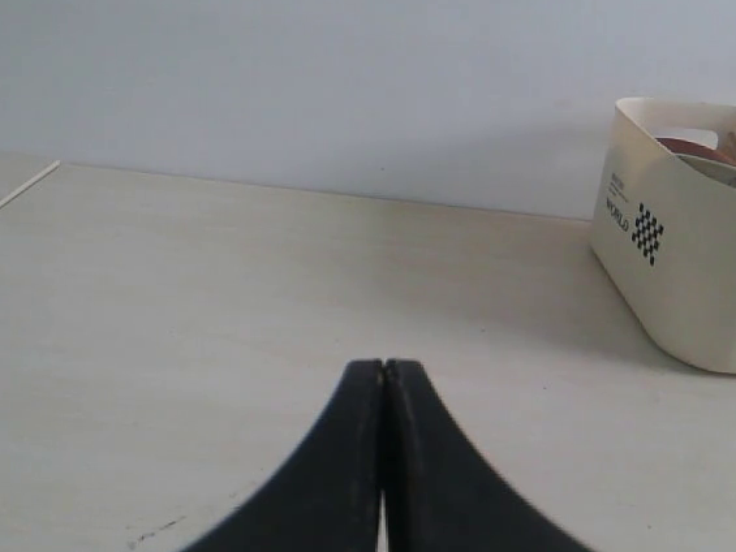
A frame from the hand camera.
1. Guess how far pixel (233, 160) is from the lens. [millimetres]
About 656 millimetres
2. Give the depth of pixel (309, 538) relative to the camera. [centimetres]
About 6.6 centimetres
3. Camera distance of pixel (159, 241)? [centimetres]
About 55.2 centimetres
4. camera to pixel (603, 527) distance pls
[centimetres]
About 33.9 centimetres
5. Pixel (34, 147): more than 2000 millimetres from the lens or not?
No
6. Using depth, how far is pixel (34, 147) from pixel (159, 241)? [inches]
About 8.9 inches
